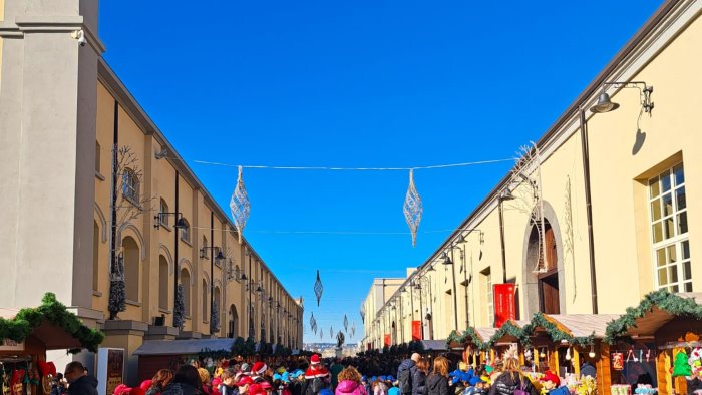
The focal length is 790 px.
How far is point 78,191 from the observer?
53.6ft

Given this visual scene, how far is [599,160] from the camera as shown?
61.4 feet

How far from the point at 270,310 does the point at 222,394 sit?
59.8m

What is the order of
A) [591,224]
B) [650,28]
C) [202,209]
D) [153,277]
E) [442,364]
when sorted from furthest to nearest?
[202,209], [153,277], [591,224], [650,28], [442,364]

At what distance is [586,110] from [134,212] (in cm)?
1308

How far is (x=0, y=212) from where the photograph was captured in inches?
635

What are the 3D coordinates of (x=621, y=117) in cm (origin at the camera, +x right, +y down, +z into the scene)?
(590, -174, 1731)

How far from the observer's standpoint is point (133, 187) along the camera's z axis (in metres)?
24.5

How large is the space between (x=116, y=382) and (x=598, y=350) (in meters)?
10.7

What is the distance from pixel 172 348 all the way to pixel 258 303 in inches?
1458

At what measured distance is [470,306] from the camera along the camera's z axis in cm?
3709

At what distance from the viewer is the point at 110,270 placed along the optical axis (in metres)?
21.4

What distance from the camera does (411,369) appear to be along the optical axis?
14875 millimetres

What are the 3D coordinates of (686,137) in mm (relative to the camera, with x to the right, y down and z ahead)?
(6044, -1075, 14289)

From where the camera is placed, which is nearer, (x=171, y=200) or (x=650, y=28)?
(x=650, y=28)

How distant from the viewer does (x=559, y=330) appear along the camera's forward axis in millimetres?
15484

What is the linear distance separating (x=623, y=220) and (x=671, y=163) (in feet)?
7.52

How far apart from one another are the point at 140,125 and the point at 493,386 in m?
17.5

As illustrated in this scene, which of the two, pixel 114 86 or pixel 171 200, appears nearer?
pixel 114 86

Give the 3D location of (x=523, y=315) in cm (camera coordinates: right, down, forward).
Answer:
(583, 397, 2673)

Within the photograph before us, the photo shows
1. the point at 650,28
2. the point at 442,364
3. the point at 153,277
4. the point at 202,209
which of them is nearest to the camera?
the point at 442,364

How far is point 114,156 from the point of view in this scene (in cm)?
2166

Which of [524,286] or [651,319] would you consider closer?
[651,319]
